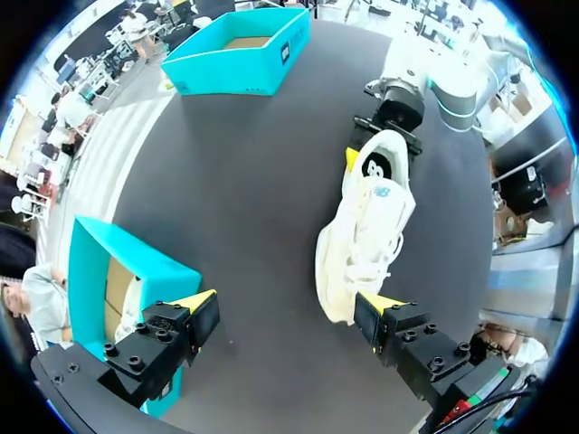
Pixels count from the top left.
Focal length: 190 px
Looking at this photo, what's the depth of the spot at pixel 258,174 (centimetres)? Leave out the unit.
33.9
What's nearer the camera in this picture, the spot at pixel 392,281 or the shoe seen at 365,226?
shoe seen at 365,226
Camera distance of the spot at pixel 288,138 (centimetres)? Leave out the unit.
35.0
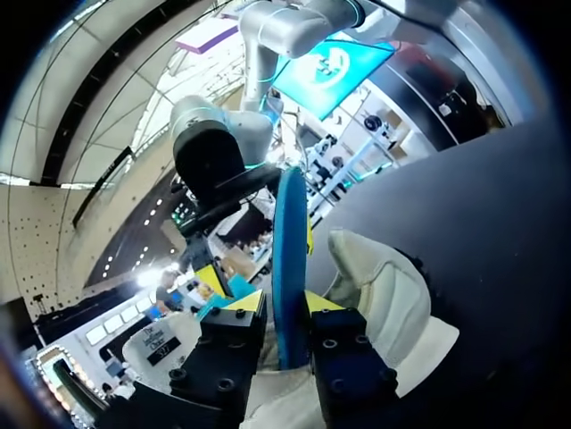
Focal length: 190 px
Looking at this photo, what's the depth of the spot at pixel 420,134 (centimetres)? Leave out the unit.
133.7
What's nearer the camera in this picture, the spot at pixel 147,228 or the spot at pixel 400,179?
spot at pixel 400,179
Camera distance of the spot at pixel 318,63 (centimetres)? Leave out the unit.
108.3
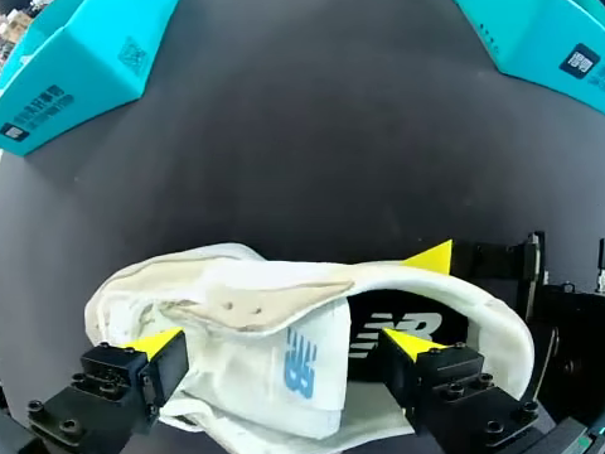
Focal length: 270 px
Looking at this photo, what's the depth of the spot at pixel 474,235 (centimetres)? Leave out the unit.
18.2
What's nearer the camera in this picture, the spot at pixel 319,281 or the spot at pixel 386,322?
spot at pixel 319,281
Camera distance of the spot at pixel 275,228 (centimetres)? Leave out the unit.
20.2
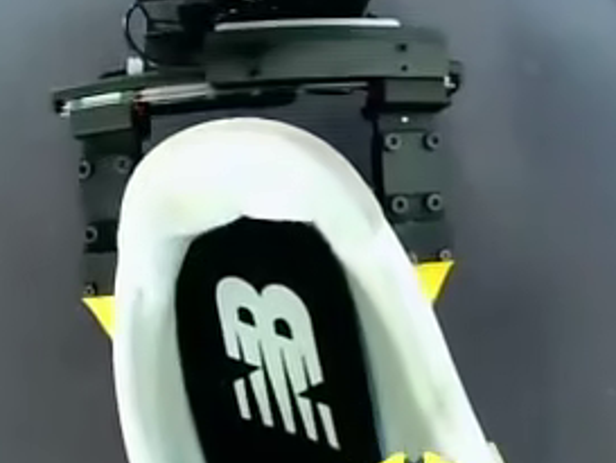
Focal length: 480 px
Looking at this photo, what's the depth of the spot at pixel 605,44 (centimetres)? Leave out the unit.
24.1
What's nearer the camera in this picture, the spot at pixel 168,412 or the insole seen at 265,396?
spot at pixel 168,412
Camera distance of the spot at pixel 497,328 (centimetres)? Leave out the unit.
19.2
